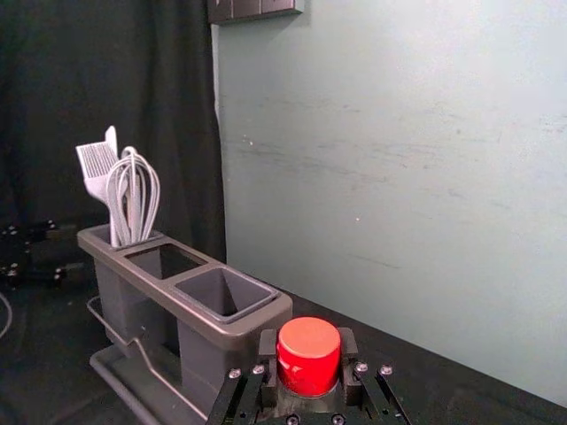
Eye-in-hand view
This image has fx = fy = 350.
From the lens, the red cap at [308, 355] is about 13.2 centimetres away.
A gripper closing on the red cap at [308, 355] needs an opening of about 2.5 centimetres.
